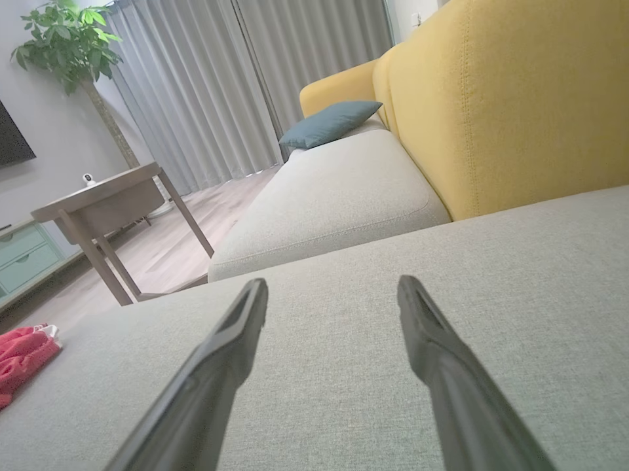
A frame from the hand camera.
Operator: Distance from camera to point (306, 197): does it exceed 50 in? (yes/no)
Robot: No
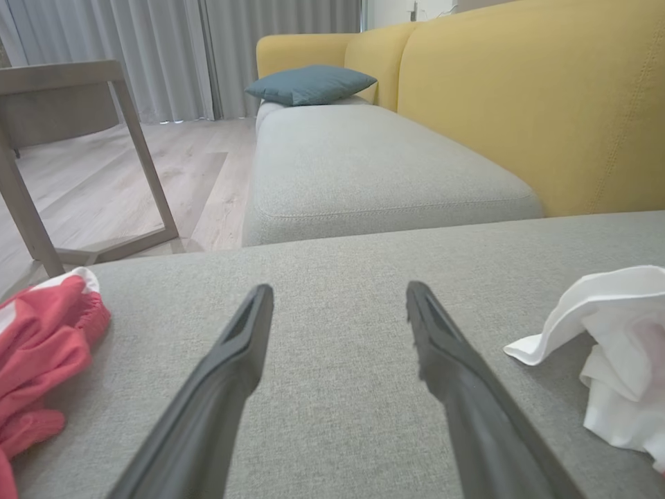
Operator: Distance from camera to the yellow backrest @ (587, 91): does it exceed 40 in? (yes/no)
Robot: No
